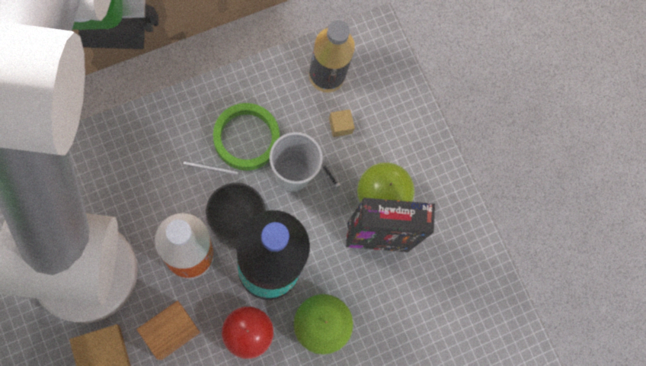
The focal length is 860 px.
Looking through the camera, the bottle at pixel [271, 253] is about 0.96 m away.
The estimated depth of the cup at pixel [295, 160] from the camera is 1.28 m.
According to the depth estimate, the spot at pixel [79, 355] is 1.17 m from the camera.
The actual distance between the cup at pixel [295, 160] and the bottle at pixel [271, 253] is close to 0.34 m.
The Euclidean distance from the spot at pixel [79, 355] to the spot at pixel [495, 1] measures 1.34 m.
